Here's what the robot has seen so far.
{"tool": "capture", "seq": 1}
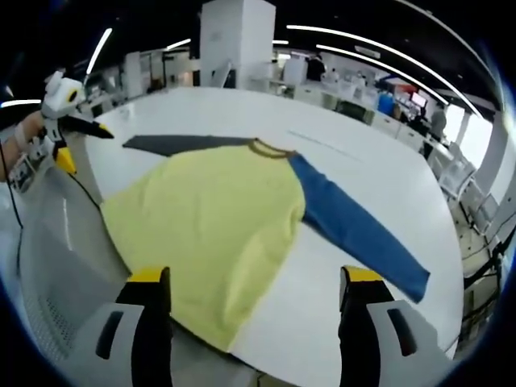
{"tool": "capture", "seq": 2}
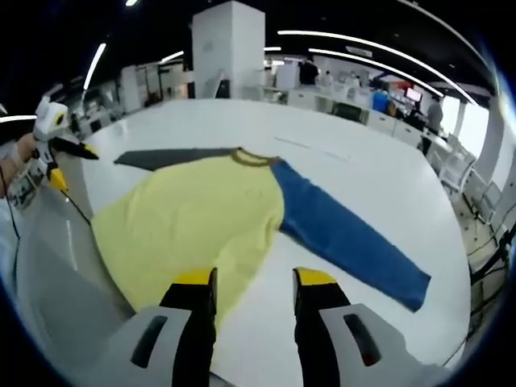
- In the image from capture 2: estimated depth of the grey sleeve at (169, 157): 18.5 inches
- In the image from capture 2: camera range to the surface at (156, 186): 13.9 inches
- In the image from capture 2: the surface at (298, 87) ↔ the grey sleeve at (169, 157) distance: 103.2 inches
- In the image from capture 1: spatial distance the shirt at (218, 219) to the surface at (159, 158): 10.9 inches
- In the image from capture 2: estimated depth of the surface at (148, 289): 7.0 inches
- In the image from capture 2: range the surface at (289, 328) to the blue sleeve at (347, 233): 7.1 inches
